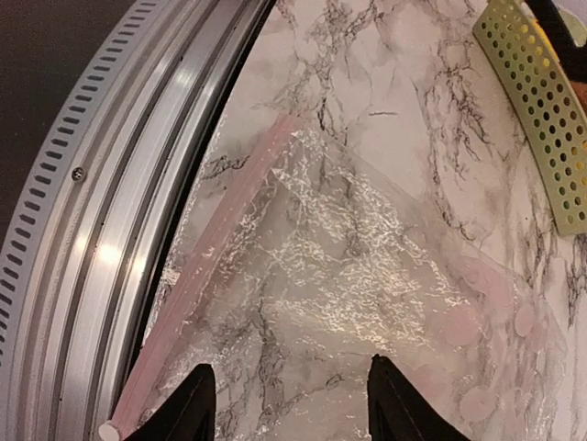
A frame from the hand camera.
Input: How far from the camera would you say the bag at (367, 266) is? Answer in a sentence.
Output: The depth of the bag at (367, 266) is 21.0 cm.
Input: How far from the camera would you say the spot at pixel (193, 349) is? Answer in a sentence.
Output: The depth of the spot at pixel (193, 349) is 18.3 cm.
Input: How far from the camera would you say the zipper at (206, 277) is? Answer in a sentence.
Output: The depth of the zipper at (206, 277) is 19.5 cm.
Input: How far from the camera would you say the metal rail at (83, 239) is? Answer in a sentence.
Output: The depth of the metal rail at (83, 239) is 18.8 cm.
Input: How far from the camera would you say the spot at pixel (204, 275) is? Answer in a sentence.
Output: The depth of the spot at pixel (204, 275) is 19.5 cm.
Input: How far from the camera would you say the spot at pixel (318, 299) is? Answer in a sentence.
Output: The depth of the spot at pixel (318, 299) is 20.1 cm.
